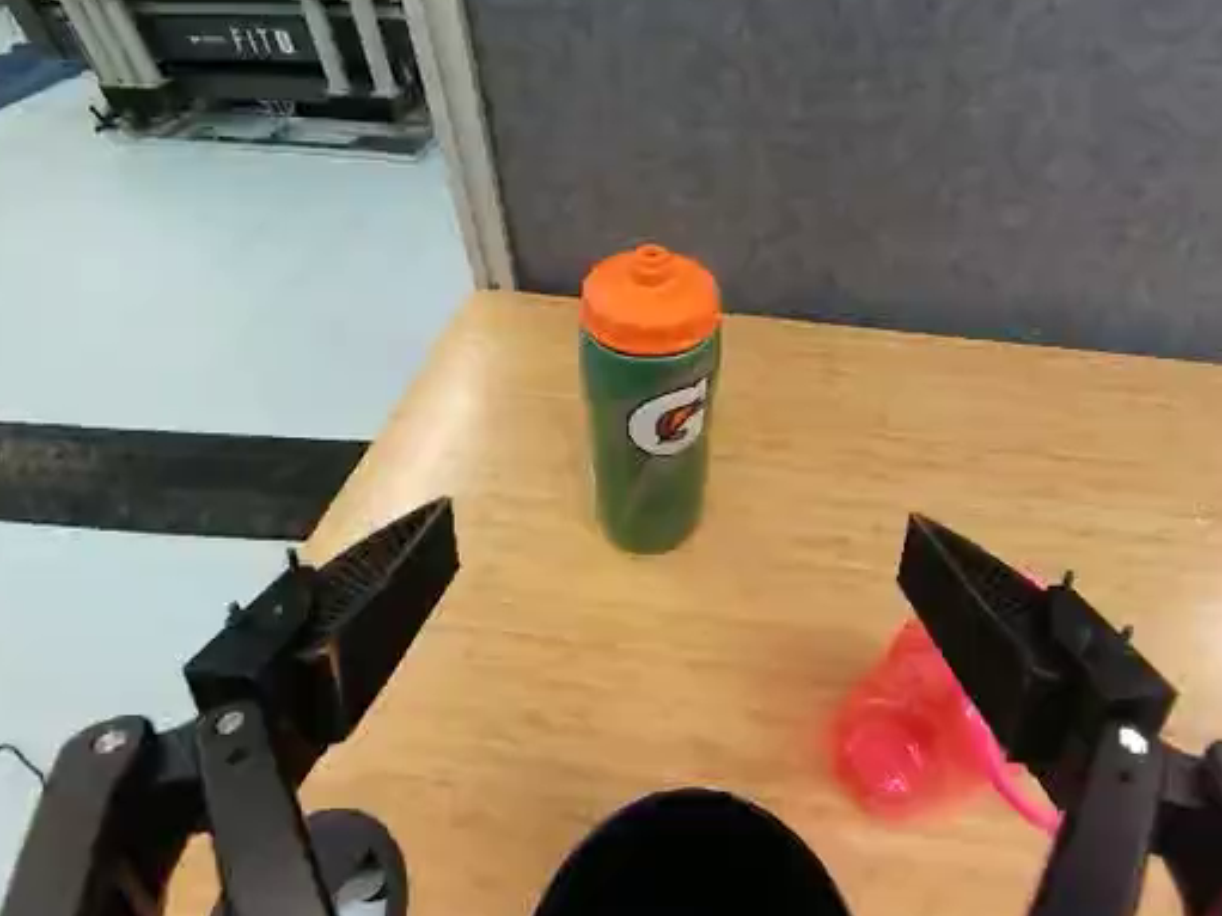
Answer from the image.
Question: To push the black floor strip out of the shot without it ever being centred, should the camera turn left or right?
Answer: right

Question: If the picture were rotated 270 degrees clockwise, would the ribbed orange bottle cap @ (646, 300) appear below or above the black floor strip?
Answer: above

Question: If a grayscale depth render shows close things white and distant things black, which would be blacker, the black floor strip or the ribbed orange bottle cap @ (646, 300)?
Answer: the black floor strip

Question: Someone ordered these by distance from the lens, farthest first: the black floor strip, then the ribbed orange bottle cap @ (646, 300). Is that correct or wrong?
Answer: correct

